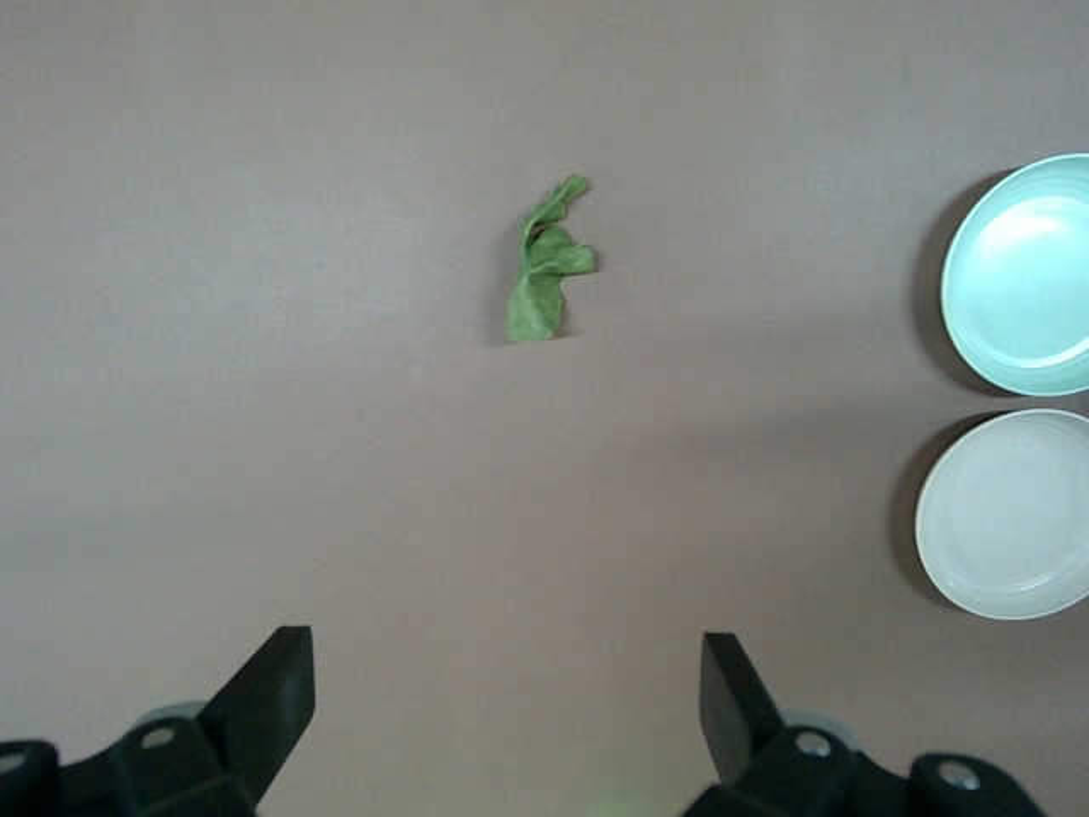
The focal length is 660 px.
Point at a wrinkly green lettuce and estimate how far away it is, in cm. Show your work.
Position in the image: (553, 256)
Edge pixels: (542, 338), (571, 176)
Span in pixels = √((571 - 542)² + (338 - 176)²) = 165 px
True span ≈ 13.7 cm
Depth = focal length × true span / span in pixels = 660 × 13.7 / 165 = 54.8 cm
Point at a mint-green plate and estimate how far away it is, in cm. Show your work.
Position in the image: (1014, 279)
Edge pixels: (1014, 172), (1014, 392)
Span in pixels = 392 - 172 = 220 px
True span ≈ 18.3 cm
Depth = focal length × true span / span in pixels = 660 × 18.3 / 220 = 54.9 cm
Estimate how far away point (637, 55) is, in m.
0.537
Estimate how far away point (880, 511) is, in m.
0.608
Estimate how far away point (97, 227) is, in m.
0.565
